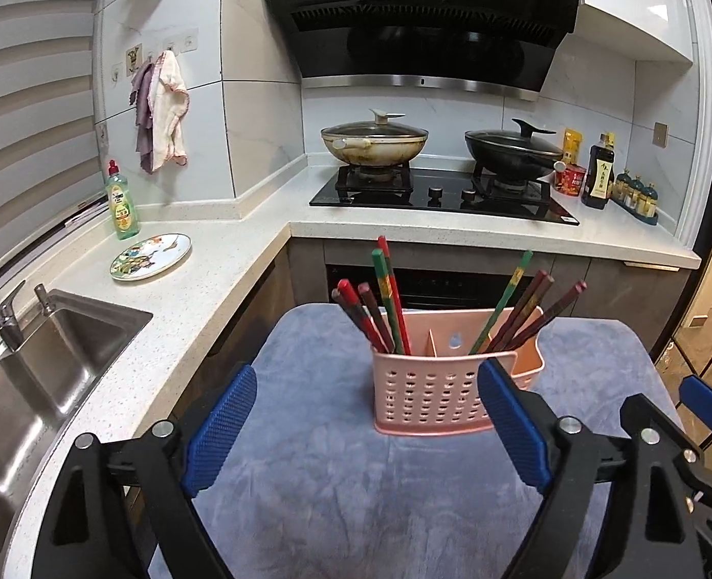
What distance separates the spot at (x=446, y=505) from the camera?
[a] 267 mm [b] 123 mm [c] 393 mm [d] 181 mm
a
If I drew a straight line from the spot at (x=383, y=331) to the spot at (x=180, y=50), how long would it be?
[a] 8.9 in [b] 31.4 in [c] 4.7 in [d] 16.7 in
b
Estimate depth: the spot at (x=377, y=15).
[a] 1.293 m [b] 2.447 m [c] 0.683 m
c
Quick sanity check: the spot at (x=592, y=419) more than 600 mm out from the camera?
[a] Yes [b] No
b
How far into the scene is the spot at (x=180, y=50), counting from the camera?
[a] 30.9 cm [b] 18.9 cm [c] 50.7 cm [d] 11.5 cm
c
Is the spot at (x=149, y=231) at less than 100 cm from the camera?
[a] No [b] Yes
b
